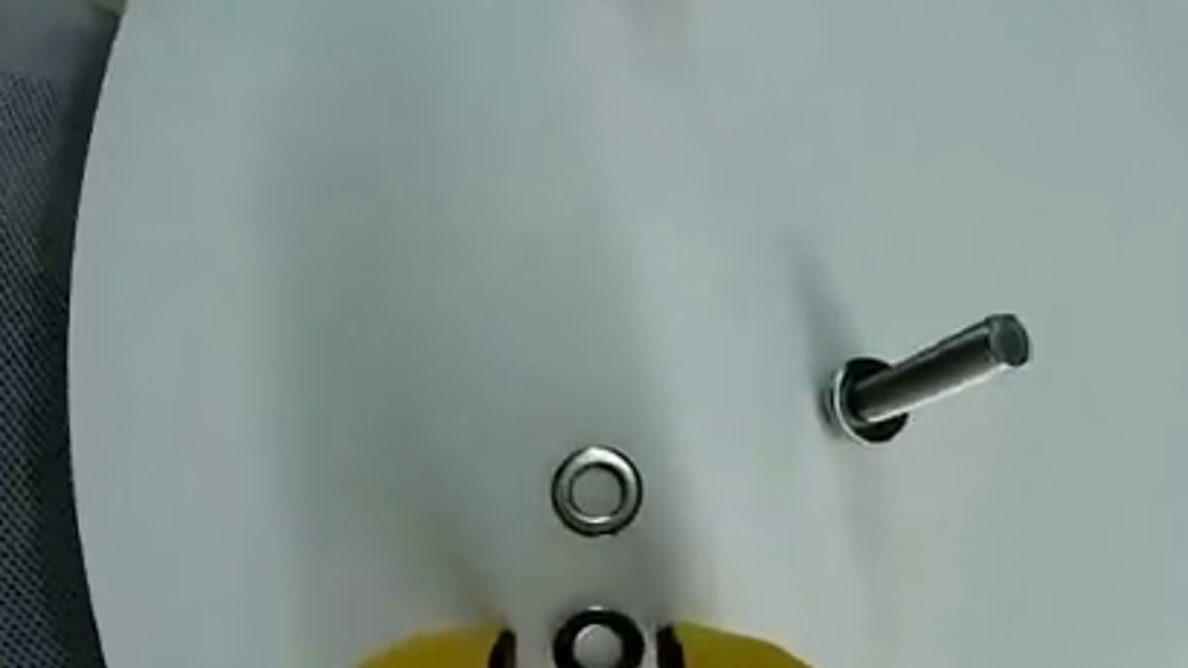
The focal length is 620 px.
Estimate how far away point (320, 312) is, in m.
0.14
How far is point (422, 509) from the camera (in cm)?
13.1
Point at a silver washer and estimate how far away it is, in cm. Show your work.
Position in the image: (594, 460)
Edges: (596, 445), (596, 535)
Size in the image = 535 - 445 = 90 px
Physical size ≈ 2.0 cm
Distance = focal length × physical size / size in the image = 620 × 2.0 / 90 = 13.8 cm
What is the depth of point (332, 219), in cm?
14.7
